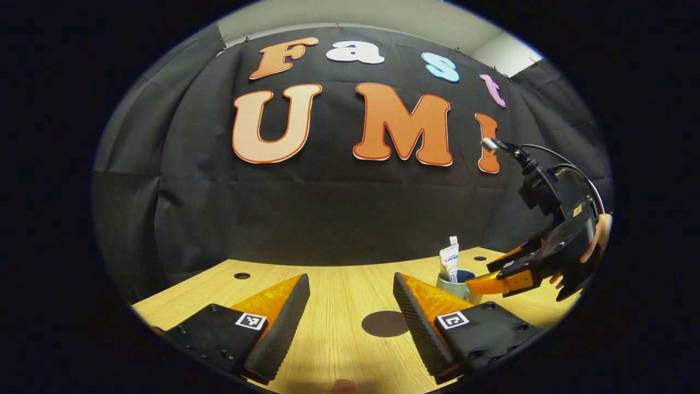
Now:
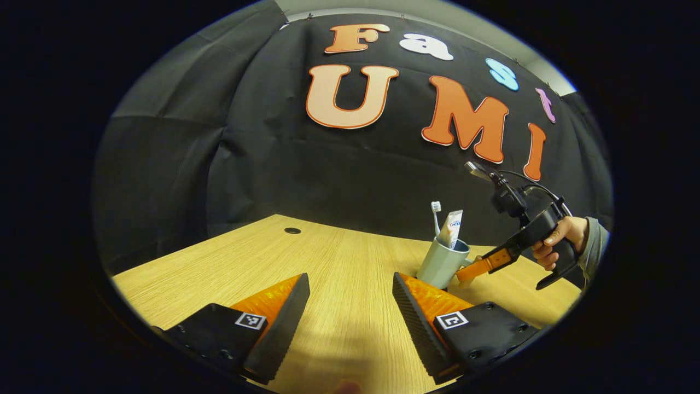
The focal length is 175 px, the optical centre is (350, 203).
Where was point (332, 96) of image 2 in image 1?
[255, 127]
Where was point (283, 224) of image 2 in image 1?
[233, 269]
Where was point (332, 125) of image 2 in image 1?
[259, 161]
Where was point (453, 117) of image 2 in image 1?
[386, 126]
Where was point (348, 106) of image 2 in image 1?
[272, 136]
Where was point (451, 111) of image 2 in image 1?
[383, 120]
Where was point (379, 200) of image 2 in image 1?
[322, 232]
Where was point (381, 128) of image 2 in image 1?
[310, 154]
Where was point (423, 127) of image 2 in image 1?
[354, 144]
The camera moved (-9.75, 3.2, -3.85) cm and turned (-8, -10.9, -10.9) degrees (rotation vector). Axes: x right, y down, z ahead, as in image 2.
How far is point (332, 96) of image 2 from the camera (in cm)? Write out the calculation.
Match in image 1: (255, 127)
Lens distortion: too large to triangulate
Depth ≈ 52.2 cm
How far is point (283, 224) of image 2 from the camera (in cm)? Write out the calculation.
Match in image 1: (233, 269)
Lens distortion: too large to triangulate
Depth ≈ 60.1 cm
